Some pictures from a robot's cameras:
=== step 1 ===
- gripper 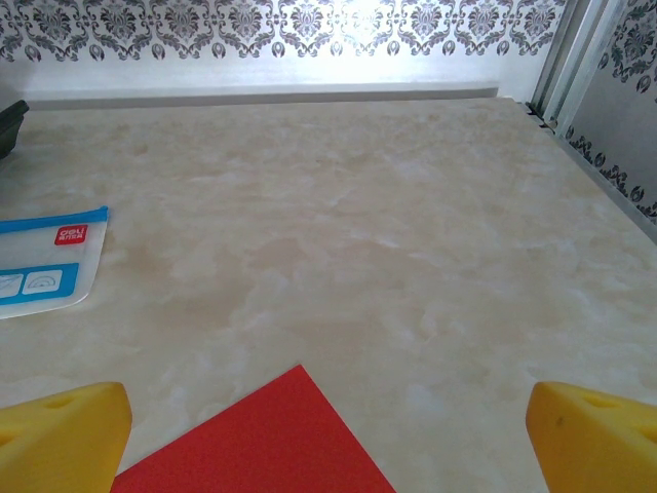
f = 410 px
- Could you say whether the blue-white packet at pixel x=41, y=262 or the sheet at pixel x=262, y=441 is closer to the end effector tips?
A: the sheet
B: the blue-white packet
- A
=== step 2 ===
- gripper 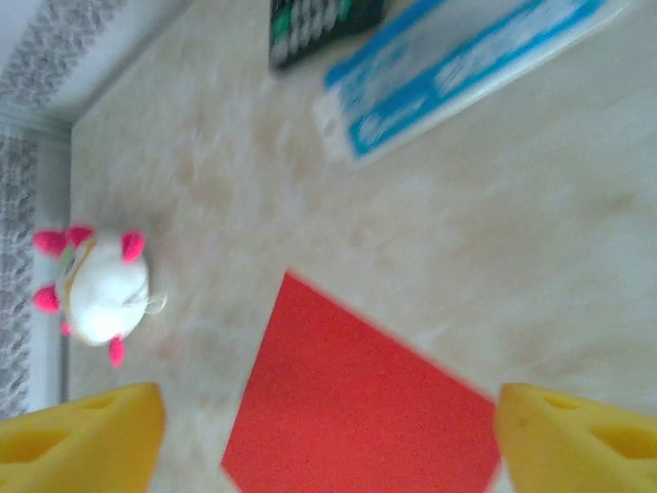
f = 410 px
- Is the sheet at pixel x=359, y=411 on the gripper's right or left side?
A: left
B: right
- B
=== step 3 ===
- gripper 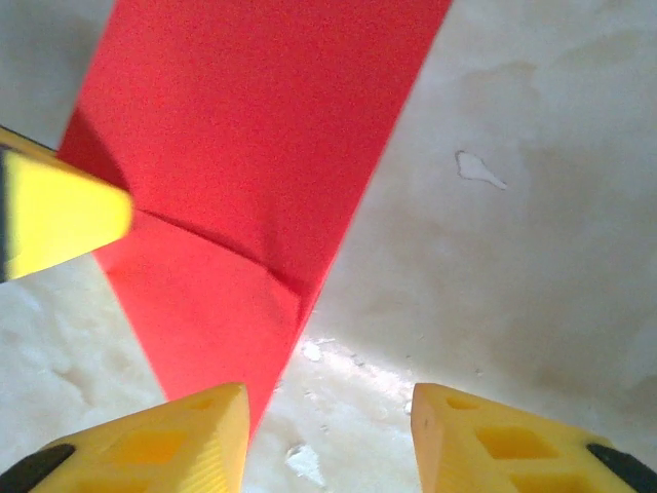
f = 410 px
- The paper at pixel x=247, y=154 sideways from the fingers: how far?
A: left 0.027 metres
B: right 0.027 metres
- A
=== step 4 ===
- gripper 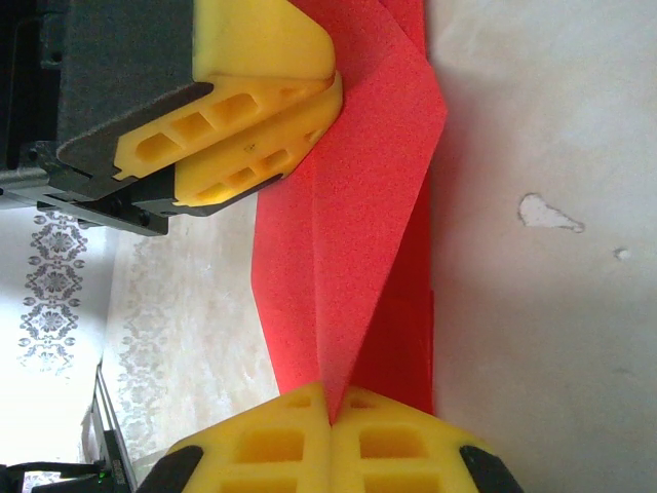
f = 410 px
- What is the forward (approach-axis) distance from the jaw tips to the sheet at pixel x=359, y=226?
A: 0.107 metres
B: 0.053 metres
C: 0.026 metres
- C
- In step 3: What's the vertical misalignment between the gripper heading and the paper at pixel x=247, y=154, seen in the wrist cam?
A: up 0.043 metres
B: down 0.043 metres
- A
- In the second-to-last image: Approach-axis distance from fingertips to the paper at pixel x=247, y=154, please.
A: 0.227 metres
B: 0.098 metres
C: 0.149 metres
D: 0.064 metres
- D
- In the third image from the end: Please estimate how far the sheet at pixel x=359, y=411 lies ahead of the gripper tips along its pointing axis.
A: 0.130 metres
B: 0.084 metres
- A
